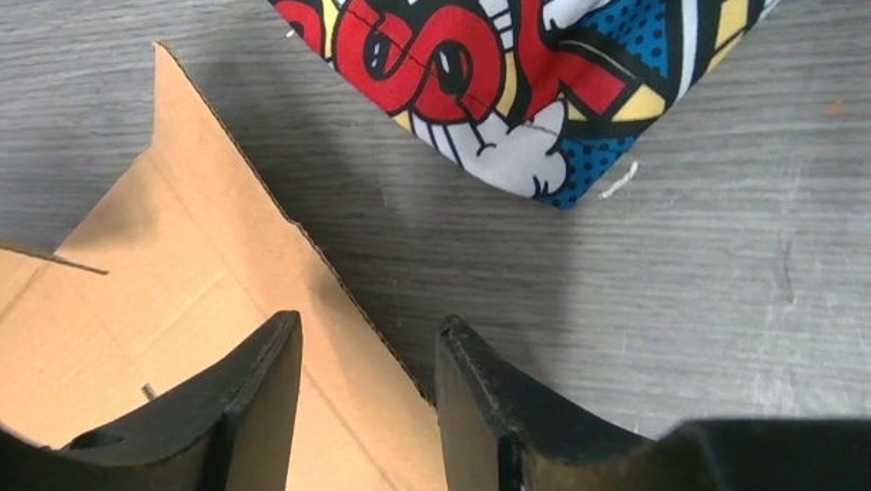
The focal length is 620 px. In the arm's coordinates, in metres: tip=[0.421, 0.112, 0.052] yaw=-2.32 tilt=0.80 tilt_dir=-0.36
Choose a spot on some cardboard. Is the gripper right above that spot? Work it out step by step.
Cardboard: at (91, 337)
Where the gripper would land: (411, 296)
Error right in the picture: about -0.128 m
Error up in the picture: about -0.026 m
Picture right, in the arm's axes = (cos(yaw), sin(yaw)) = (cos(-2.32), sin(-2.32)) = (-0.681, -0.732)
Picture up, in the arm's axes = (-sin(yaw), cos(yaw)) = (0.732, -0.681)
Move = error right * picture right + error up * picture up = -0.128 * (-0.681, -0.732) + (-0.026) * (0.732, -0.681) = (0.068, 0.111) m
Goal = tip + move = (0.421, 0.112) + (0.068, 0.111) = (0.489, 0.223) m
Distance to move = sqrt(0.068^2 + 0.111^2) = 0.130 m
Lined up (within 0.02 m)? 0.130 >= 0.02, so no
